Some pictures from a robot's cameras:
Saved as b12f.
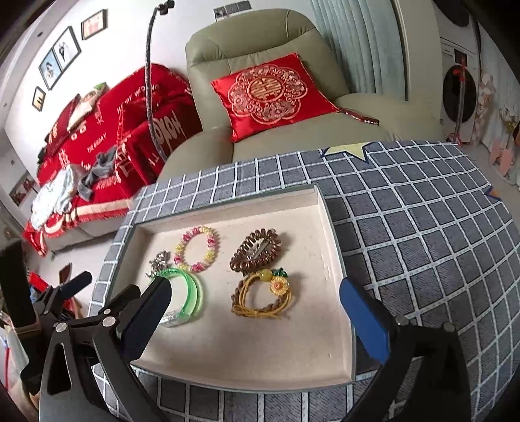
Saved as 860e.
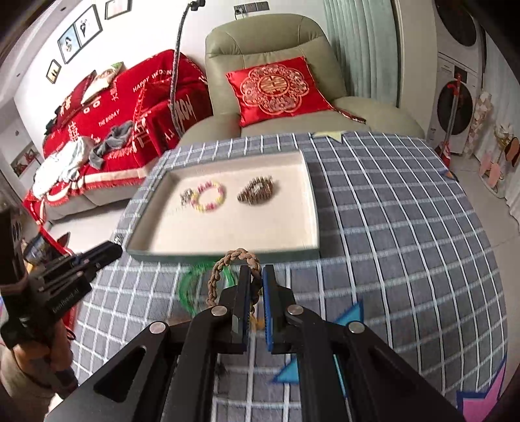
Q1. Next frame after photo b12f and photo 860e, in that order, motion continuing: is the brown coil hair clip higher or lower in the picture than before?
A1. Higher.

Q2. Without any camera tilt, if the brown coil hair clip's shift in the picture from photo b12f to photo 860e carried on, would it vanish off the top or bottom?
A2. Top.

